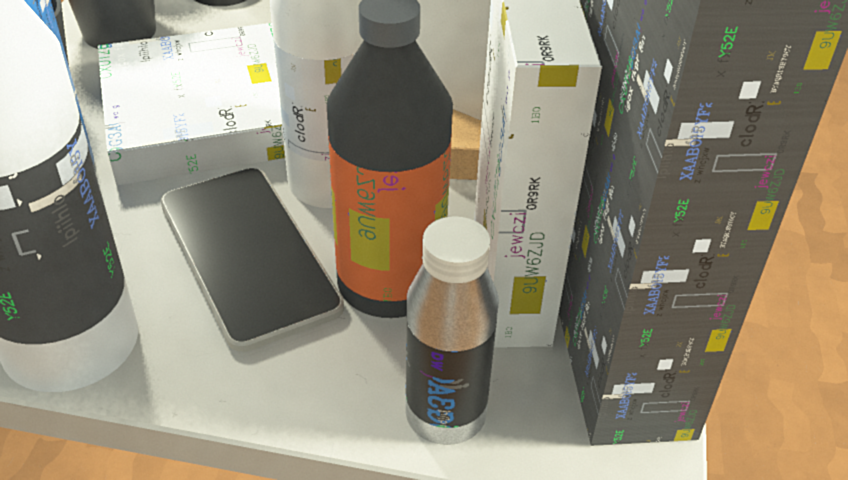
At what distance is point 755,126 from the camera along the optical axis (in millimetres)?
358

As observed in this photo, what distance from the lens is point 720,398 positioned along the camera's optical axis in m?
1.68

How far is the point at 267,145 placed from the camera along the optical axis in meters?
0.66

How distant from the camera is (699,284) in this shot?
0.42 meters

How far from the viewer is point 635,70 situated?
39.5cm

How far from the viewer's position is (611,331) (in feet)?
1.47

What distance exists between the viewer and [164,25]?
0.79 meters

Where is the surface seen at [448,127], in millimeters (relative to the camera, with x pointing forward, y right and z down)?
(490, 13, -58)

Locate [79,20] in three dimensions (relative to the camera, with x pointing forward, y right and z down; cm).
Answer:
(75.0, -27.2, -17.4)

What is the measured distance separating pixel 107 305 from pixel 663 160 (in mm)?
300

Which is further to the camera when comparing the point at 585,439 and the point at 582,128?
the point at 585,439

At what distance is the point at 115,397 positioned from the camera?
515mm

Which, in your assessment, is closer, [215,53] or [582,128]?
[582,128]

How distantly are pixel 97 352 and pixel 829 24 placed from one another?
1.277ft

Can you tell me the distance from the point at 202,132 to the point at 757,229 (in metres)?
0.38

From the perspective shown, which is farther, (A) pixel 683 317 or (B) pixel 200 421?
(B) pixel 200 421

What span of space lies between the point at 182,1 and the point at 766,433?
125.8 centimetres
